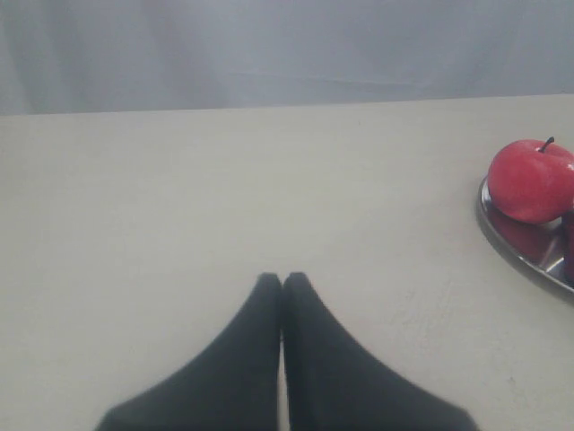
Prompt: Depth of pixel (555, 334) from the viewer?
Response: approximately 12.6 inches

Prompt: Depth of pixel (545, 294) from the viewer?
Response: approximately 13.8 inches

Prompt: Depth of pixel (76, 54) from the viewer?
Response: approximately 34.8 inches

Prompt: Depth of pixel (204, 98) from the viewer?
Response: approximately 38.0 inches

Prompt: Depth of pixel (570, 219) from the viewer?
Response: approximately 15.5 inches

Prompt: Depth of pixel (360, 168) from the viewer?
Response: approximately 20.4 inches

